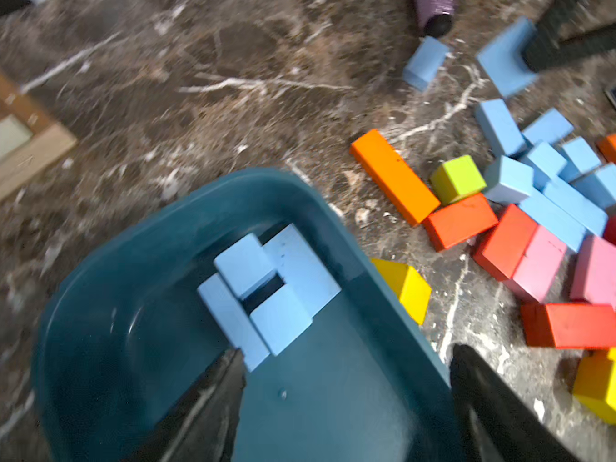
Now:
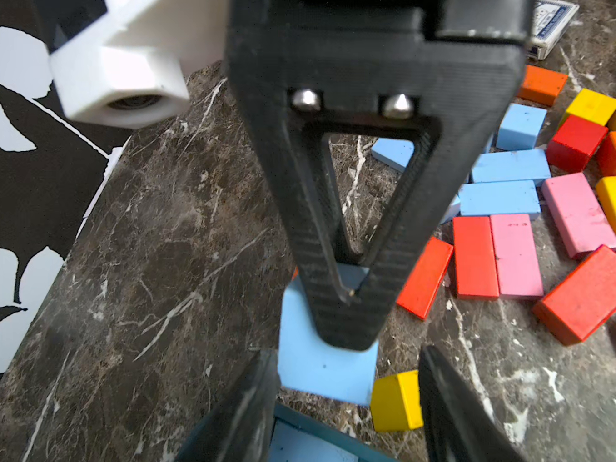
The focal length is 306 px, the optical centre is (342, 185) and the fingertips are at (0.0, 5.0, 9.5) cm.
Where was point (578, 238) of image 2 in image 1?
[590, 289]
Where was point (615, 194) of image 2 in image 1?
out of view
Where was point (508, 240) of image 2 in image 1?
[540, 251]
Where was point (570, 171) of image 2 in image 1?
out of view
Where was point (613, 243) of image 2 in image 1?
[613, 311]
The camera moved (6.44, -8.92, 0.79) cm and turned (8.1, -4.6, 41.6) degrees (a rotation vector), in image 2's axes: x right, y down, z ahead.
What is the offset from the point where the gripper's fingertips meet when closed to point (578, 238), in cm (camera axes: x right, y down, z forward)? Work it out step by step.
Same point in image 1: (590, 289)
Lens distortion: small
Without the rotation = (590, 289) rotated by (-8.1, 4.6, -41.6) degrees = (659, 122)
Disparity in y = 122 - 238 = -116 px
Pixels from centre = 122 - 185 = -63 px
Depth = (focal length * move down - pixels from centre * move ahead) / disparity = (306 * (-8.92) - (-63) * 0.79) / (-116) = (-2729.52 - (-49.77)) / (-116) = -2679.75 / (-116) = 23.1 cm
Right of the camera ≈ 17.9 cm
Down from the camera ≈ 3.8 cm
Offset = (right, down, depth) - fingertips = (17.9, 3.8, 23.1) - (0.0, 5.0, 9.5) = (17.9, -1.2, 13.6) cm
Would the fingertips close on that exact spot? no
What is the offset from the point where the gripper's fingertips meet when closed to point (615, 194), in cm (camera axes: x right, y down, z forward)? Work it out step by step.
Same point in image 1: out of view, so can't triangulate
Depth by eye ≈ 23.4 cm
Right of the camera = (x - centre x) * depth / focal length = (615 - 342) * 23.4 / 306 = 20.9 cm
Down from the camera = (y - centre y) * depth / focal length = (194 - 185) * 23.4 / 306 = 0.7 cm
Offset = (right, down, depth) - fingertips = (20.9, 0.7, 23.4) - (0.0, 5.0, 9.5) = (20.9, -4.3, 13.9) cm
Would the fingertips close on that exact spot? no
